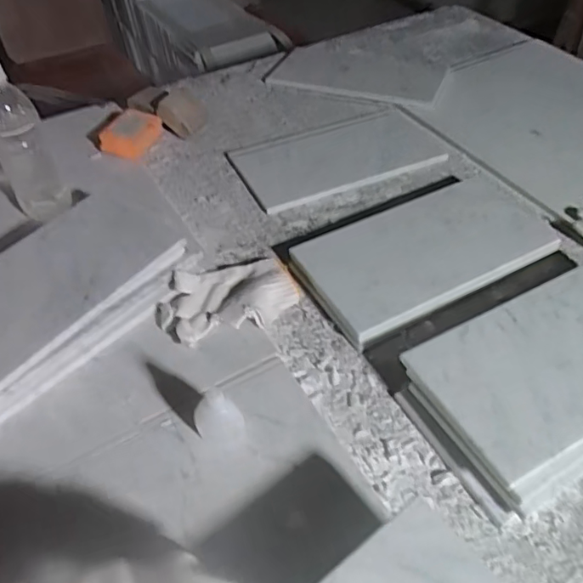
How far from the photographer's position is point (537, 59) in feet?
3.48

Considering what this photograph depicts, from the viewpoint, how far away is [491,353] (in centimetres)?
54.6

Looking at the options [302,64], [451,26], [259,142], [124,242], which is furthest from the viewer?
[451,26]

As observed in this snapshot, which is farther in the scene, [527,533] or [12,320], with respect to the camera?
[12,320]

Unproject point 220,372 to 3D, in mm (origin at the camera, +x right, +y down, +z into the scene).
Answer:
(-75, 86, 572)

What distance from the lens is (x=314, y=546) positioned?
1.431ft

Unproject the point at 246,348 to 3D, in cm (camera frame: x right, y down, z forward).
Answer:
(-4.9, 6.1, 58.4)

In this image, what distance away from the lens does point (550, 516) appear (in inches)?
19.07

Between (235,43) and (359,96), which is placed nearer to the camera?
(359,96)

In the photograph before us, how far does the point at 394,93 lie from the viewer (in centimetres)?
97.2

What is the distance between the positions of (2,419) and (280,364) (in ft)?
0.93

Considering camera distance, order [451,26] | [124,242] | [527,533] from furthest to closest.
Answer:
[451,26]
[124,242]
[527,533]

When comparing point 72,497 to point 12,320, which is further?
point 12,320

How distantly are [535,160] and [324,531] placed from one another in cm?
68.2

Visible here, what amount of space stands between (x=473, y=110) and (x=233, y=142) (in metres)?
0.42

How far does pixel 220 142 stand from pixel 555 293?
0.56 meters

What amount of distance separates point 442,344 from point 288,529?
0.777ft

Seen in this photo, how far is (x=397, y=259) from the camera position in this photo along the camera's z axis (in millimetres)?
654

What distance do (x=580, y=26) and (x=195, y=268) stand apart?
6.147ft

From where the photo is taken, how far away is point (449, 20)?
1.19 m

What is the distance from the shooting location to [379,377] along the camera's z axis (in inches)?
22.87

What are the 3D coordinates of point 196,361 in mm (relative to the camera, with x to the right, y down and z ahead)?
(-102, 76, 581)

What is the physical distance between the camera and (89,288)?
1.921ft
